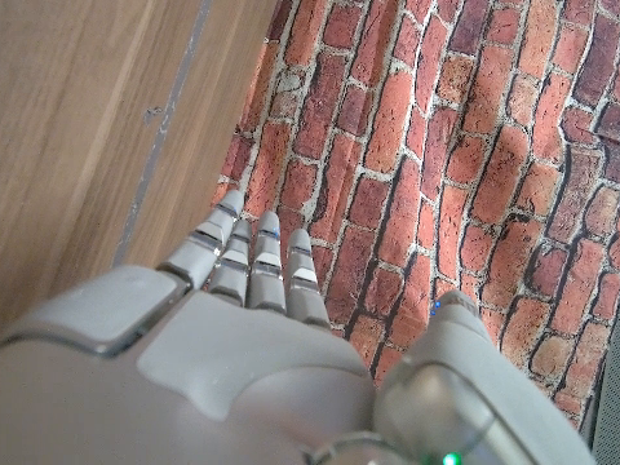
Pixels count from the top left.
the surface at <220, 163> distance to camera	51.6 cm
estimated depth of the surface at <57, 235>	18.3 cm
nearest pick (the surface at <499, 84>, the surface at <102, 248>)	the surface at <102, 248>
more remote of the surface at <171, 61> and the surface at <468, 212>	the surface at <468, 212>
